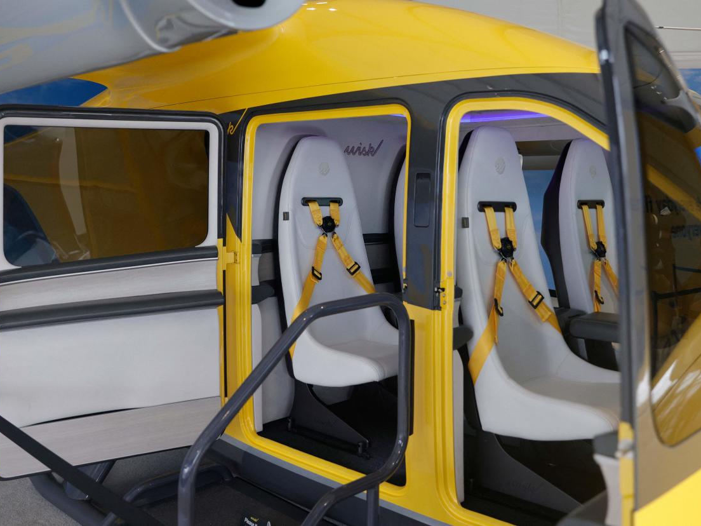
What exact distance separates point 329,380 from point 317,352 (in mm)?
127

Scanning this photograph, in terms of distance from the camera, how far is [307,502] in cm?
272

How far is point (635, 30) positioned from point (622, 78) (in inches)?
6.2

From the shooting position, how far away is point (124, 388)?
2552mm

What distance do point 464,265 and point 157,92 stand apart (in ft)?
5.45

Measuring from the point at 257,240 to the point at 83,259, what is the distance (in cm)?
77

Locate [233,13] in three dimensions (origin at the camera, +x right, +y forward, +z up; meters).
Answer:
(-0.14, 0.84, 0.30)

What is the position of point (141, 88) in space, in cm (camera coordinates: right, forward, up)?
(-97, 320, 81)

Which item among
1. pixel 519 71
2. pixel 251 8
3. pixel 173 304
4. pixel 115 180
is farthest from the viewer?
pixel 115 180

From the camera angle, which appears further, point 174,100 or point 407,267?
point 174,100

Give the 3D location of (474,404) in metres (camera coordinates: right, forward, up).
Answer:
(0.46, 2.51, -0.52)

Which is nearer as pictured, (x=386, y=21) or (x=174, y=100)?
(x=386, y=21)

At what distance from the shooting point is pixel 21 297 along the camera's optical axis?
2365mm

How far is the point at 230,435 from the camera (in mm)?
3097

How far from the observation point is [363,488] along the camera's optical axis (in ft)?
7.09

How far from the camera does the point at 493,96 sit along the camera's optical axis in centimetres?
211

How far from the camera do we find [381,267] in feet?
12.6

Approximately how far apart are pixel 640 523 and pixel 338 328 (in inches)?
90.6

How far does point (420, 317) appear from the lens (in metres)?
2.27

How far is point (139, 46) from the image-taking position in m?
0.89

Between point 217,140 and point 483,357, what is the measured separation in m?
1.31

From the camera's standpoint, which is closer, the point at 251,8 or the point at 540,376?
the point at 251,8

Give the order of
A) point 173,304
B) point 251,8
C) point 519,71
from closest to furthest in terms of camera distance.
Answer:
point 251,8, point 519,71, point 173,304
